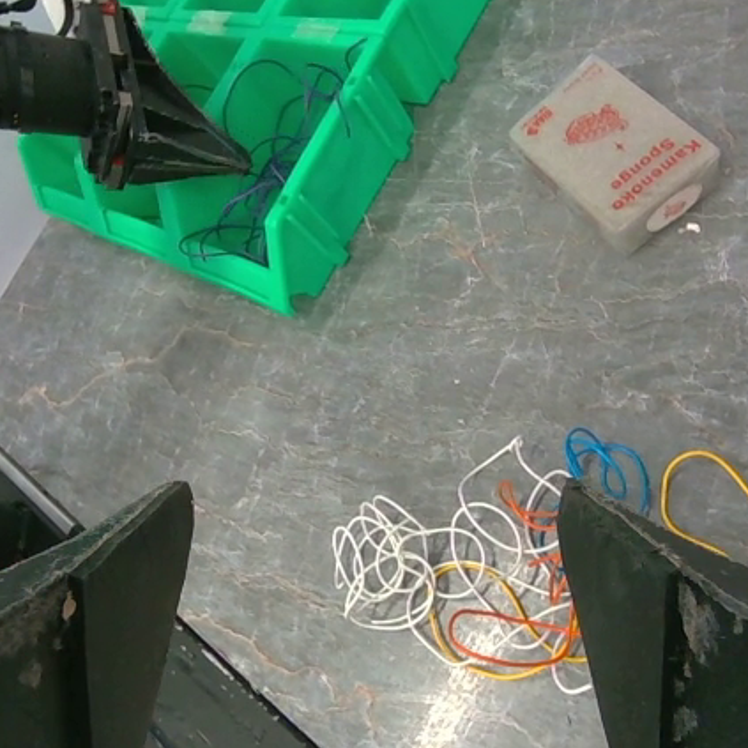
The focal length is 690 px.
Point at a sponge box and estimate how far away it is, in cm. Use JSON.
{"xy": [600, 140], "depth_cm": 39.2}
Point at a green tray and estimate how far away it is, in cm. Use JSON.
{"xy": [395, 43], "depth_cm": 44.7}
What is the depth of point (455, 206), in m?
0.460
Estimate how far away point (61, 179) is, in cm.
64.9
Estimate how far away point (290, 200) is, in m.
0.423
